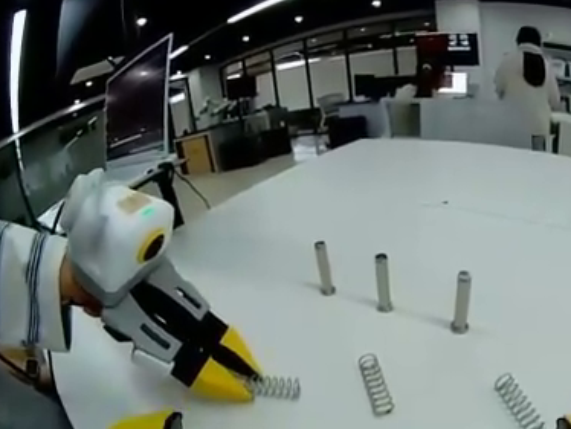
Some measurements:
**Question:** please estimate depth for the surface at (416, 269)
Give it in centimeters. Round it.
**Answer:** Looks like 34cm.

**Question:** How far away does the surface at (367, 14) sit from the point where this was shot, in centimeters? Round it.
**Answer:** The surface at (367, 14) sits about 523cm away.

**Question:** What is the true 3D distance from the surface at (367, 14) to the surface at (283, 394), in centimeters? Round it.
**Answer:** They're about 657cm apart.

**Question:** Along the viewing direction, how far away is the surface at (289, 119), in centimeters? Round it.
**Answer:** It's 579cm away.

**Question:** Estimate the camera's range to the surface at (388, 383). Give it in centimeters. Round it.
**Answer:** It's roughly 21cm from the lens.

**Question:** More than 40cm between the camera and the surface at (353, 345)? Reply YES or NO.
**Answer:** NO

